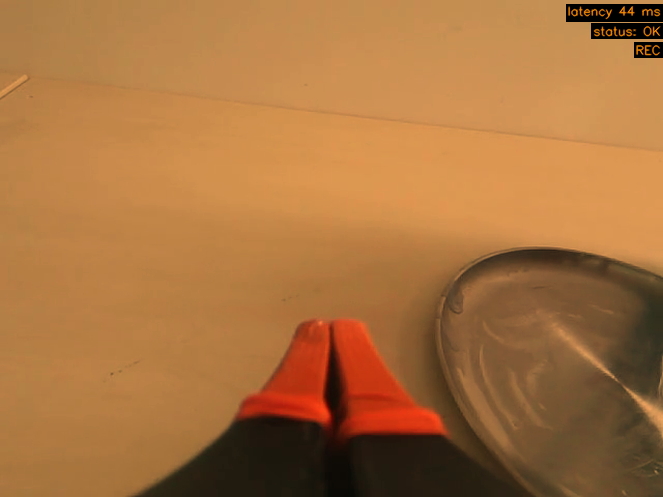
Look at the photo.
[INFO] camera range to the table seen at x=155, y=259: 39.1 cm
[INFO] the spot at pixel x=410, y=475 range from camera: 6.3 cm
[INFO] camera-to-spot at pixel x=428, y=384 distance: 32.4 cm
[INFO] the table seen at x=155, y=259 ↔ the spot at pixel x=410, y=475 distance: 35.7 cm
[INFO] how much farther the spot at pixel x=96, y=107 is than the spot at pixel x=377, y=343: 24.4 cm
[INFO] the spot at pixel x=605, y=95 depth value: 64.2 cm
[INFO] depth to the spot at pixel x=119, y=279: 36.8 cm
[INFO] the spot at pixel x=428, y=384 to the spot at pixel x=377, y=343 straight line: 4.3 cm
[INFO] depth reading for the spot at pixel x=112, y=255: 38.9 cm
